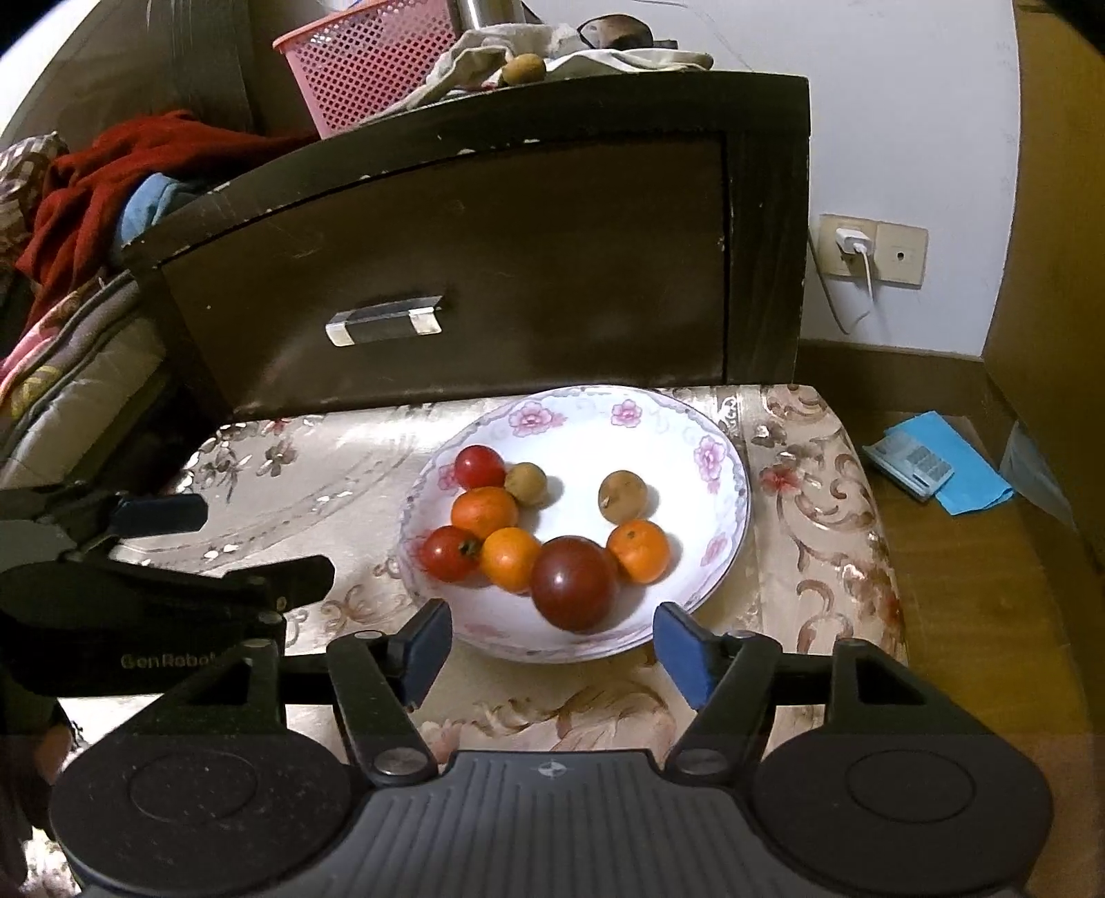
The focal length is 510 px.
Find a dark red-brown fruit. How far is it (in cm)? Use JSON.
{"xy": [573, 581], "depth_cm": 21.1}
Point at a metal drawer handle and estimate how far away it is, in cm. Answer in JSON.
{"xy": [397, 319], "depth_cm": 31.6}
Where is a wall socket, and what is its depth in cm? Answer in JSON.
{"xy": [899, 244], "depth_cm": 53.9}
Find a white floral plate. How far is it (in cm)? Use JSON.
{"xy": [581, 434], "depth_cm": 31.6}
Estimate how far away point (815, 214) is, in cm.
55.1
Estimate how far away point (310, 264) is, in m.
0.312
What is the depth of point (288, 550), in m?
0.319
